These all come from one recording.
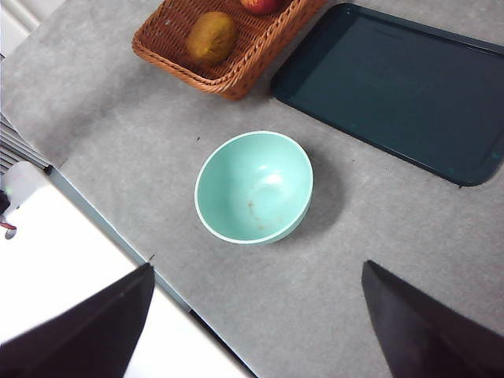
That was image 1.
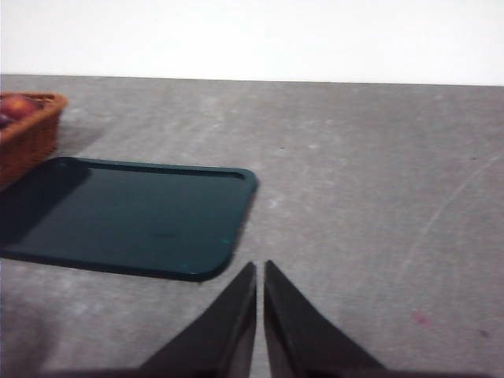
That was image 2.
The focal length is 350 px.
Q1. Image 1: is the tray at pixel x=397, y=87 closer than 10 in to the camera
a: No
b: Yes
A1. a: No

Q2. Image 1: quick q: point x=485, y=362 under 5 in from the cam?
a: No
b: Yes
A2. b: Yes

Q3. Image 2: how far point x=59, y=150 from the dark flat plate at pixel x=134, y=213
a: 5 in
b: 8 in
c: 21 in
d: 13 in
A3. b: 8 in

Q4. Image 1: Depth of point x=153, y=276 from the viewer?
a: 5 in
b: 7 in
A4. a: 5 in

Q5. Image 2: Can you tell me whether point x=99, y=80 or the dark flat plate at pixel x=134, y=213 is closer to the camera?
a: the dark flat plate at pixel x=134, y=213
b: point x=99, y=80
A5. a: the dark flat plate at pixel x=134, y=213

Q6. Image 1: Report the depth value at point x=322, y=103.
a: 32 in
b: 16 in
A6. b: 16 in

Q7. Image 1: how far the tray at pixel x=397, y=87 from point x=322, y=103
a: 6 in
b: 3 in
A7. b: 3 in

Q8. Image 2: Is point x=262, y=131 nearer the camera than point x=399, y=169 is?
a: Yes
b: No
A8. b: No

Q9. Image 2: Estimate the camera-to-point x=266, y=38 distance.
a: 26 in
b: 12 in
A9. a: 26 in

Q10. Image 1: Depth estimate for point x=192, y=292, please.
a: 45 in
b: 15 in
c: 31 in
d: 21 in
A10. b: 15 in

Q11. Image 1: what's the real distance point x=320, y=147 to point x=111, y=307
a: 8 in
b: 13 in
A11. b: 13 in

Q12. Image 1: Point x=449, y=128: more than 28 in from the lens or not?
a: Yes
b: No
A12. b: No

